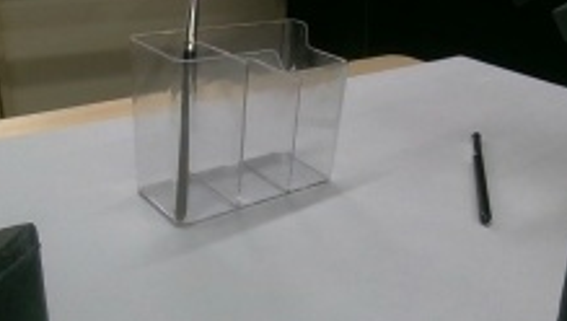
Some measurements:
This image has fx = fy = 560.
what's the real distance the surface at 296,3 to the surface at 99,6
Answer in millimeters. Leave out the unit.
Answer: 536
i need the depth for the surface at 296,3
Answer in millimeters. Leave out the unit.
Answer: 1495
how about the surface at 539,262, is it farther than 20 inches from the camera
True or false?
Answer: false
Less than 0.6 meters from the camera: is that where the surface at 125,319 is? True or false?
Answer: true
